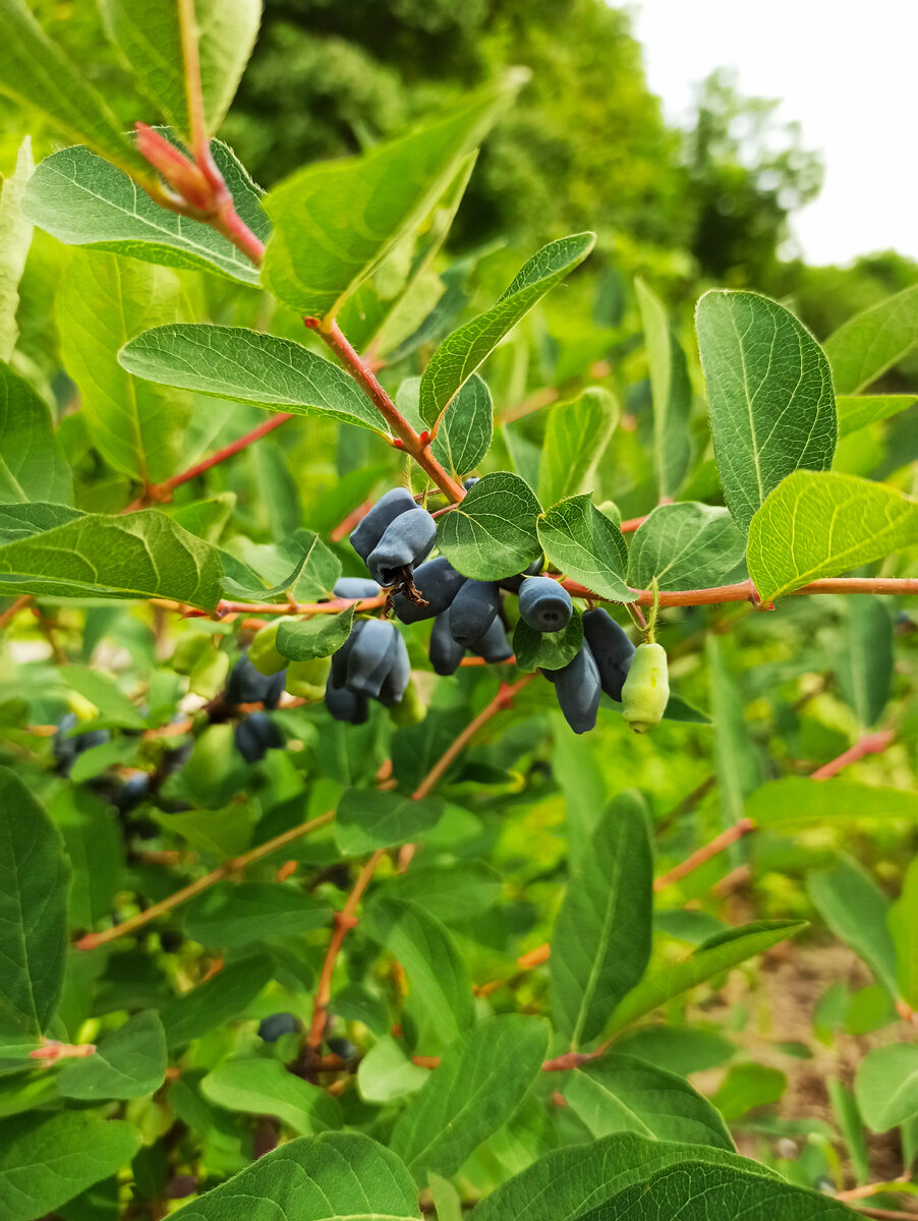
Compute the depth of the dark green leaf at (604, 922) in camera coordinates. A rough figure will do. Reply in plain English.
The z-distance from the camera to the dark green leaf at (604, 922) is 9 inches.

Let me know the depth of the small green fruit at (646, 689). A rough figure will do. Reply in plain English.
From the look of it, the small green fruit at (646, 689) is 7 inches from the camera.

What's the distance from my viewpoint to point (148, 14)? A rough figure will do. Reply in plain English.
Point (148, 14) sits 5 inches from the camera.

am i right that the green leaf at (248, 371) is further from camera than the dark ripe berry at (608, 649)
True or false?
false

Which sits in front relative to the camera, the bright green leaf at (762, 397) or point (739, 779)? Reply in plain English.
Between the bright green leaf at (762, 397) and point (739, 779), the one closer to the camera is the bright green leaf at (762, 397).

